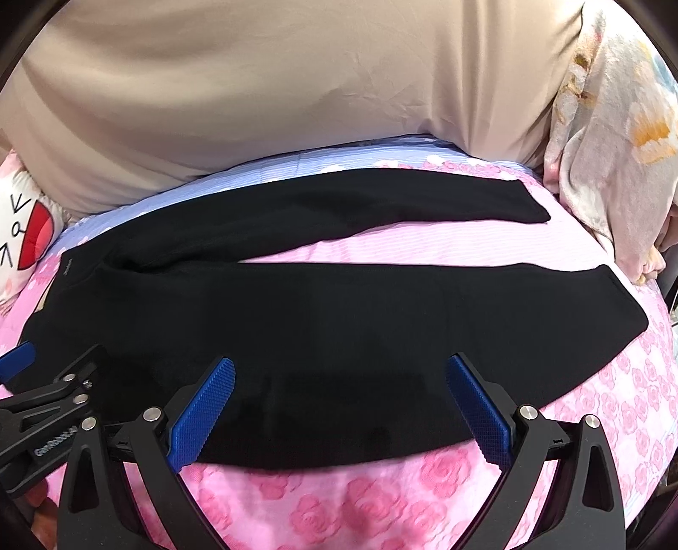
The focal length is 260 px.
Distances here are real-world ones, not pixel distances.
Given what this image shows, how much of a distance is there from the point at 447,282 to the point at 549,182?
43.4 centimetres

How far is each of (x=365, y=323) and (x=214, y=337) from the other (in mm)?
123

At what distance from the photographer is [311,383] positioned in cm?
16.4

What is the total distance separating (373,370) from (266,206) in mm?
254

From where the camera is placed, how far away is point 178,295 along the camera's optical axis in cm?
22.6

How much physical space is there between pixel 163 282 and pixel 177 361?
10.3 cm

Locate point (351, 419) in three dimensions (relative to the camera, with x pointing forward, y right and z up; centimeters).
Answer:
(14.5, 0.8, -8.9)

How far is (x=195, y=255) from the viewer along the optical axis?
25.9cm

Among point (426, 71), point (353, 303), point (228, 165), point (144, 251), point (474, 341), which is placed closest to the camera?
point (474, 341)

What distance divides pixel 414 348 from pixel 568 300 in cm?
18.2

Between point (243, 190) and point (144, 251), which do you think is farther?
point (243, 190)

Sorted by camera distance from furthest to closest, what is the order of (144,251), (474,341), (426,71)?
(426,71) > (144,251) > (474,341)

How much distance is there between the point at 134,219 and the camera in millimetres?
361

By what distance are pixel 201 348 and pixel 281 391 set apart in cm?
7.9

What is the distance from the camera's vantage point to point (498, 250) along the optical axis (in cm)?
26.0

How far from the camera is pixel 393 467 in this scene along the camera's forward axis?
12.4cm

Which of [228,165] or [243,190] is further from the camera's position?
[228,165]

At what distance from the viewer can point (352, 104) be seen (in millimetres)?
363

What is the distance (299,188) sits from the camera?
1.182ft

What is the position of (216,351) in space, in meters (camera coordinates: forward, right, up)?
(0.183, -0.096, -0.059)

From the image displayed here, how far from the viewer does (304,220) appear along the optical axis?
11.89 inches

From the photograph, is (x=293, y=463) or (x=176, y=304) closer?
(x=293, y=463)

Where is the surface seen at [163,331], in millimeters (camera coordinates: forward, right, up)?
(197, -159, -50)
